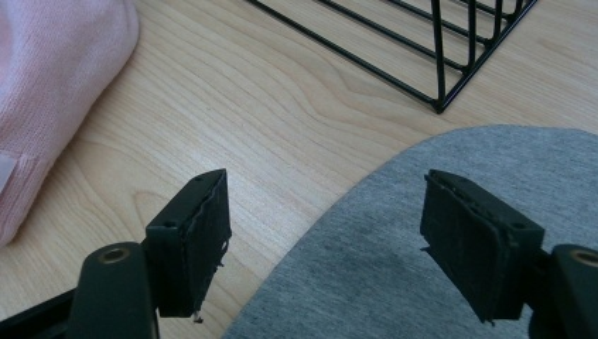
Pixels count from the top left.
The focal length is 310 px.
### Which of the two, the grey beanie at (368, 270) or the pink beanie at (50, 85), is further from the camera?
the pink beanie

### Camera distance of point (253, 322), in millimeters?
119 mm

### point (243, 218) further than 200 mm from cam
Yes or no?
no

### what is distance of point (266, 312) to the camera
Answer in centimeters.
12.0 cm

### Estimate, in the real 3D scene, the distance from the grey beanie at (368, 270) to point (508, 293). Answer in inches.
2.6 in

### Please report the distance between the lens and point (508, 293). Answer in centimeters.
6.5 cm

